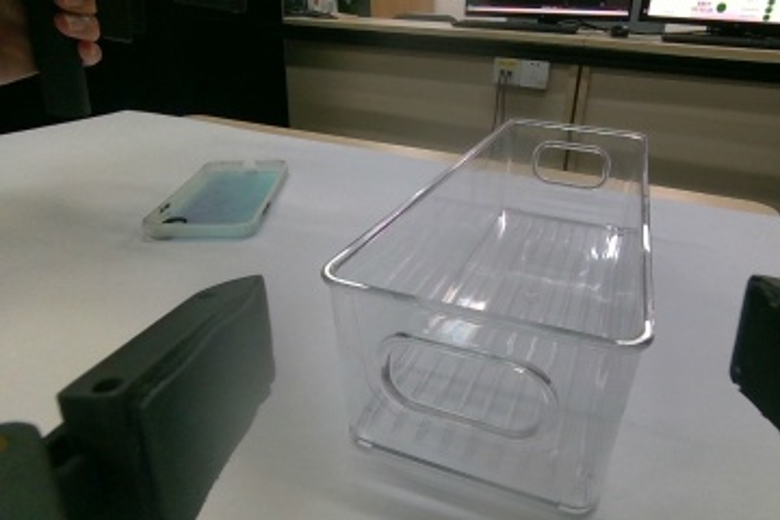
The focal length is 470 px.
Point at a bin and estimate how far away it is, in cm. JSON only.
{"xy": [510, 293], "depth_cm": 27.5}
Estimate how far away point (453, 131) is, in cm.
160.8
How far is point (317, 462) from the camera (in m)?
0.172
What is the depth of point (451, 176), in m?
0.243
